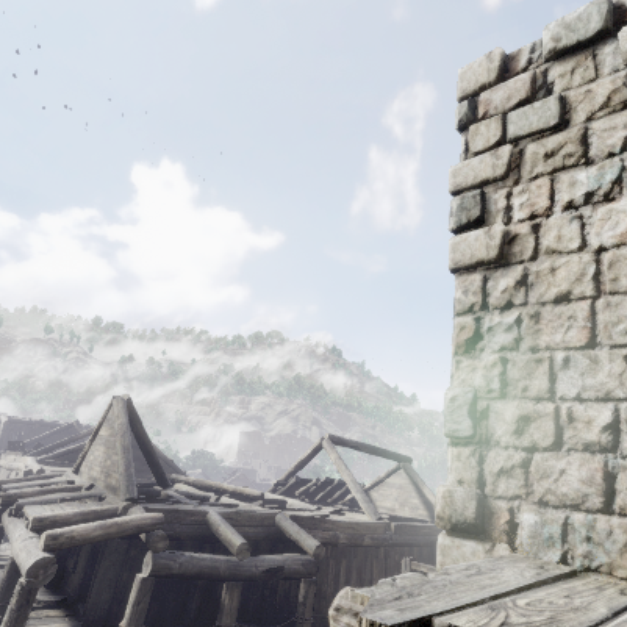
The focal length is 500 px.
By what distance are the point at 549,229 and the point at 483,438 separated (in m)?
1.95

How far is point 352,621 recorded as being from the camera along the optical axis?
2396 millimetres

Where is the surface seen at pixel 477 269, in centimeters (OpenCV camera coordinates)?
(160, -41, 480)

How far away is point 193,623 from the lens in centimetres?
1355

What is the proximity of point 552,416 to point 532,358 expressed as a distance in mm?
515

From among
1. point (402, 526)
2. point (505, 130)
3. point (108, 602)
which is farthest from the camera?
point (402, 526)

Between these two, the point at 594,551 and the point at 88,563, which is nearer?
the point at 594,551

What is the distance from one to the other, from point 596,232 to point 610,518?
2.26 meters

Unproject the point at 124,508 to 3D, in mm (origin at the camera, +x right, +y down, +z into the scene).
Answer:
(-5070, 5305, 13565)

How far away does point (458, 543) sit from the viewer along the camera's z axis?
4131 millimetres

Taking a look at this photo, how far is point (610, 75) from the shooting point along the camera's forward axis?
4.41 meters

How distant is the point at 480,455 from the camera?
14.0 ft

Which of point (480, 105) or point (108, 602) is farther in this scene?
point (108, 602)

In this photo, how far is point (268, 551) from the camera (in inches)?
601

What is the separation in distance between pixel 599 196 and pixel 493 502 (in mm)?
2740

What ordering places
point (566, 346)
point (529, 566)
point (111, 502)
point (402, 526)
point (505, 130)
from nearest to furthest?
point (529, 566)
point (566, 346)
point (505, 130)
point (111, 502)
point (402, 526)

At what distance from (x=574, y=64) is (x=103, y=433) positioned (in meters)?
18.2

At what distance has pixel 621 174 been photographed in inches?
161

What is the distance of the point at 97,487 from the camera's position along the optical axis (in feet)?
54.6

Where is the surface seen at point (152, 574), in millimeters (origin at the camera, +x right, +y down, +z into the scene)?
(-3654, 5994, 11405)

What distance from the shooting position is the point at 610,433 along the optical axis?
11.8 feet

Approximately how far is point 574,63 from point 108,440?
679 inches
